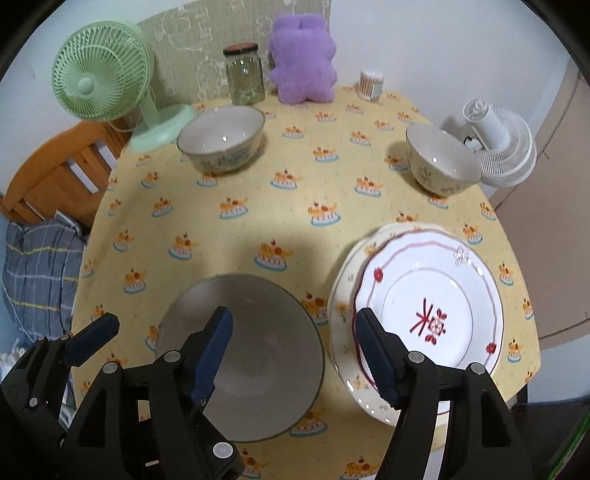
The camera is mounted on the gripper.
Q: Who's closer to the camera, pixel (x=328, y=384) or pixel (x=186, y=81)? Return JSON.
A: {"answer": "pixel (x=328, y=384)"}
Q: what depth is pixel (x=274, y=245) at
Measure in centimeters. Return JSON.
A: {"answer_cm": 25.8}
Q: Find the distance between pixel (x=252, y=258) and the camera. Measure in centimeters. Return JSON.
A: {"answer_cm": 25.2}
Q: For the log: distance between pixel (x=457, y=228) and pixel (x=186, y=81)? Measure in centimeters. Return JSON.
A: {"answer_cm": 63.4}
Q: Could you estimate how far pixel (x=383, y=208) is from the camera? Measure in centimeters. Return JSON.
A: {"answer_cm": 27.9}
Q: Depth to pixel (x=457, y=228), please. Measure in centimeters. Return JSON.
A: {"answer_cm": 26.4}
